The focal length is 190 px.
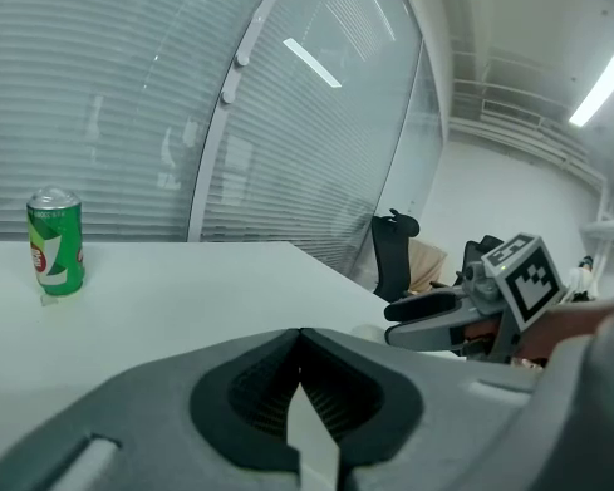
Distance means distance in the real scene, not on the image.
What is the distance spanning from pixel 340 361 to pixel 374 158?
3.650 feet

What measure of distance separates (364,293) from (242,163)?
17.54 inches

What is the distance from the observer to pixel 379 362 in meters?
0.062

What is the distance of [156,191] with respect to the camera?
335 millimetres

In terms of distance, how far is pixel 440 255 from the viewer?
2.404 metres

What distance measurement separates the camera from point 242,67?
0.320 metres

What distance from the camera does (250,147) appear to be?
0.448m

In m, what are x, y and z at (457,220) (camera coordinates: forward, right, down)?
(2.730, 2.567, -0.412)

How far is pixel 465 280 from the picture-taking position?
0.195m

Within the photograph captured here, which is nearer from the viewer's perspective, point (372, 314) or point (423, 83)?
point (372, 314)

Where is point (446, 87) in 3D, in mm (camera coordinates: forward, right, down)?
(1755, 1910, -2130)

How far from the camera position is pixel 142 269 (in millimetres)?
238

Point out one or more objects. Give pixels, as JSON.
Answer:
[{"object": "green can", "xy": [55, 246]}]

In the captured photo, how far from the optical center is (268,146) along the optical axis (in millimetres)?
484

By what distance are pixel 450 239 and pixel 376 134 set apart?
9.400ft

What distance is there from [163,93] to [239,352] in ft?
1.541

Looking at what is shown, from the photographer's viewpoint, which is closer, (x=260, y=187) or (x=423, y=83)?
(x=260, y=187)

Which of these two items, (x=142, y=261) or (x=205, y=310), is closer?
(x=205, y=310)
